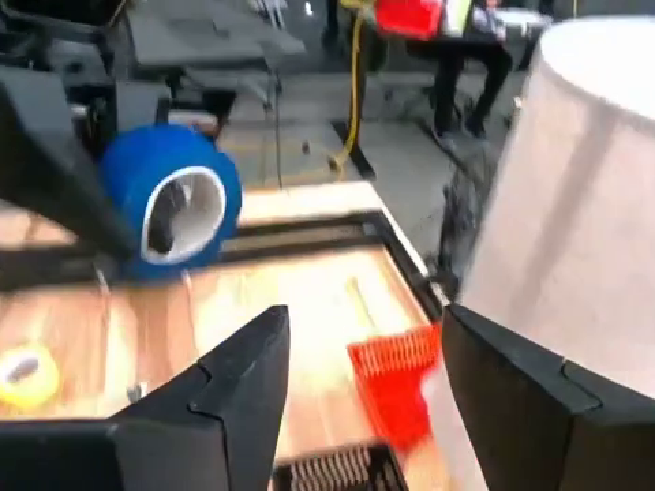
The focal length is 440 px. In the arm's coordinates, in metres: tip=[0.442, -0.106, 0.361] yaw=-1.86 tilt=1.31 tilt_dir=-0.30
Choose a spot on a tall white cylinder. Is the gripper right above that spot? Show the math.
Tall white cylinder: pixel (622, 205)
Where the gripper would land: below the image
Offset right in the image: about 0.083 m
Offset up in the image: about 0.044 m
Image right, in the arm's axes = (cos(yaw), sin(yaw)) = (cos(-1.86), sin(-1.86)) = (-0.285, -0.958)
Image up, in the arm's axes = (-sin(yaw), cos(yaw)) = (0.958, -0.285)
Move = offset right * image right + offset up * image up = 0.083 * (-0.285, -0.958) + 0.044 * (0.958, -0.285) = (0.018, -0.092) m
Goal = tip + move = (0.442, -0.106) + (0.018, -0.092) = (0.460, -0.198) m
Length of the move = sqrt(0.018^2 + (-0.092)^2) = 0.094 m
Lined up (within 0.02 m)? 0.094 >= 0.02, so no
